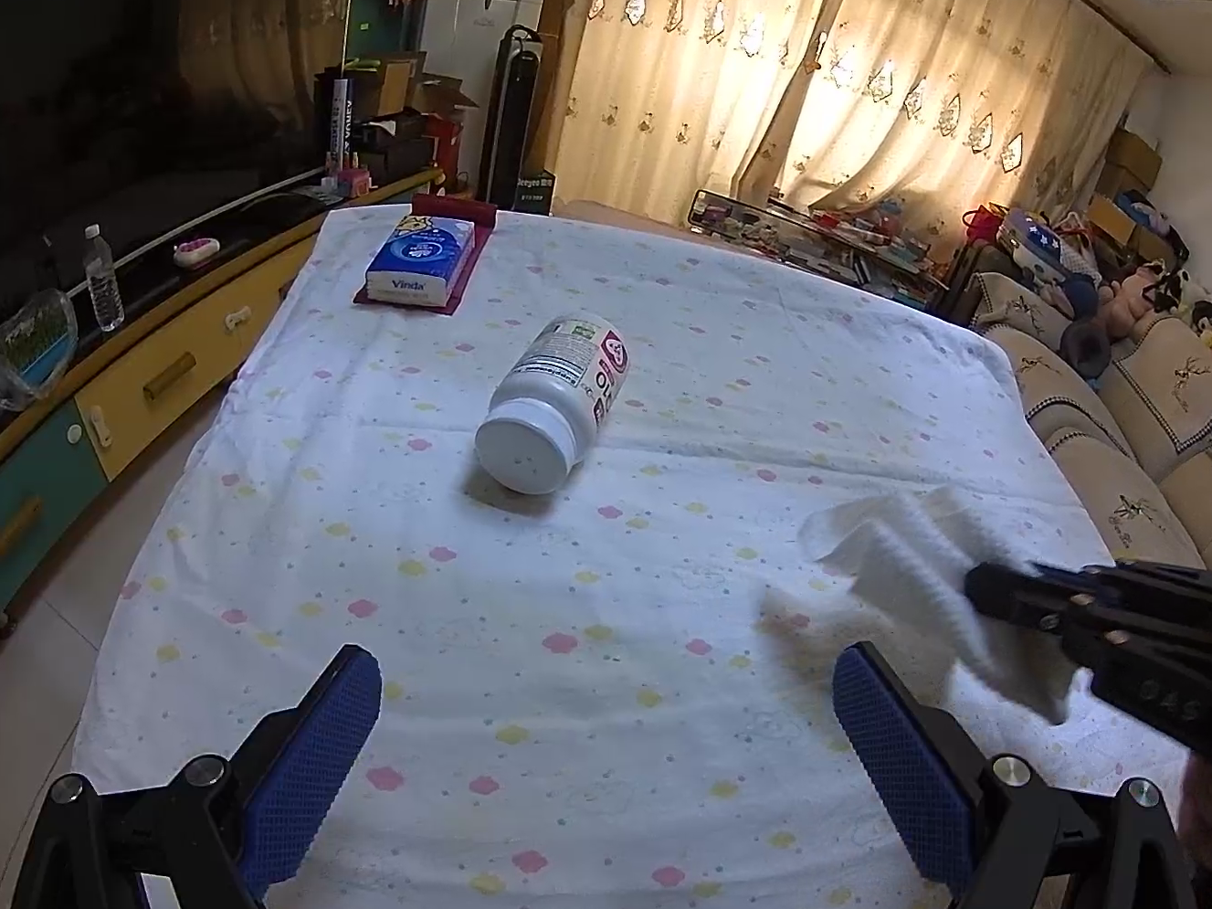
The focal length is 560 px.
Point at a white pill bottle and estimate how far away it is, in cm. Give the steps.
Location: (555, 405)
Opposite edges: (508, 371), (598, 437)
Span in the image = sqrt((598 - 508)**2 + (437 - 371)**2) = 112 px
Real span ~ 4.5 cm
Depth = focal length * real span / span in the image = 560 * 4.5 / 112 = 22.5 cm
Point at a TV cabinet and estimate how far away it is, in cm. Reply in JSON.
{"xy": [149, 373], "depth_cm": 90.1}
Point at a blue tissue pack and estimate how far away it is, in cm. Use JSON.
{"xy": [423, 258], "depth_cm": 31.1}
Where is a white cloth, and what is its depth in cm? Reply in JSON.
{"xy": [514, 720], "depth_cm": 16.6}
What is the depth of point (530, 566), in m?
0.209
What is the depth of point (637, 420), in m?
0.285
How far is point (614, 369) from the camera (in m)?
0.247
